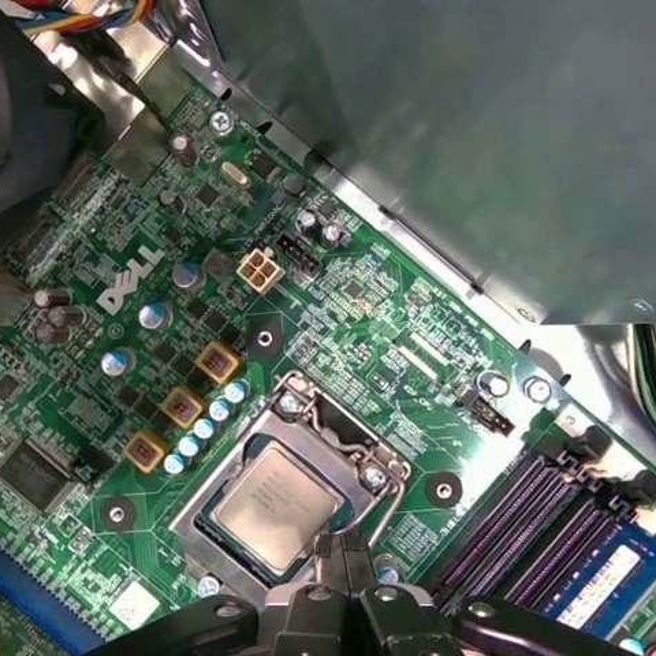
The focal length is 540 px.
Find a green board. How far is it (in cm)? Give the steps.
Pixel: (371, 327)
Endpoints: (68, 603), (372, 228)
Apparent size = √((372 − 68)² + (603 − 228)²) = 483 px
Actual size ≈ 16.0 cm
Depth = focal length × actual size ÷ apparent size = 540 × 16.0 ÷ 483 = 17.9 cm
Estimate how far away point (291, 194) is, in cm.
17.5
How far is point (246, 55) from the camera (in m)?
0.15
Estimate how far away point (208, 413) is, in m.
0.17
